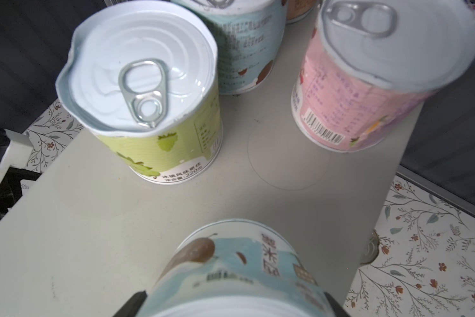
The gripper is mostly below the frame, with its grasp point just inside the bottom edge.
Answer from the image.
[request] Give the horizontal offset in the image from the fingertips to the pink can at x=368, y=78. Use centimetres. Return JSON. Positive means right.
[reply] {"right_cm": 6.3}
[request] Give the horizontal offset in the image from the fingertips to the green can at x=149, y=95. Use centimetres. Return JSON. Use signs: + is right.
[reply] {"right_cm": -3.5}
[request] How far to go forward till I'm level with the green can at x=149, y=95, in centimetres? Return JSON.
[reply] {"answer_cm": 3.9}
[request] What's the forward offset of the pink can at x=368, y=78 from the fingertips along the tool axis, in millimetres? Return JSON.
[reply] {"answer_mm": 45}
